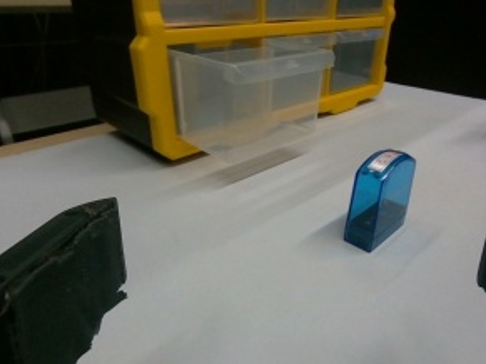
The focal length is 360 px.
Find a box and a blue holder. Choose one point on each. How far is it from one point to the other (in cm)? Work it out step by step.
Box: at (248, 89), depth ≈ 27.6 cm
Blue holder: at (386, 171), depth ≈ 22.0 cm
Gap across the image ≈ 11.0 cm
Depth gap = 27.6 − 22.0 = 5.6 cm
Total distance = √(gap across the image² + depth gap²) = √(11.0² + 5.6²) = 12.3 cm
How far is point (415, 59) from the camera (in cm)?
76.3
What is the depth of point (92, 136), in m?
0.428
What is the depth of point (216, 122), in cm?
29.1
